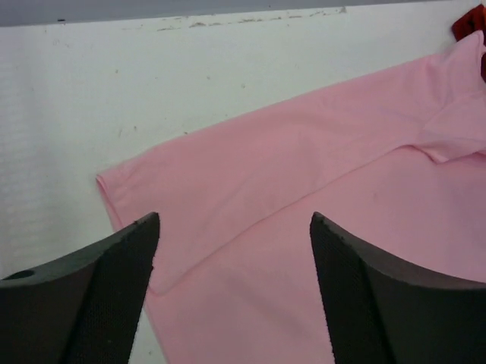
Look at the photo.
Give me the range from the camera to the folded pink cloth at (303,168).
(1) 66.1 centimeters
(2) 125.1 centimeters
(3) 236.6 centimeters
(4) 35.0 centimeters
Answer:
4
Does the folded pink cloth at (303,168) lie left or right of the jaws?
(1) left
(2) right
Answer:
2
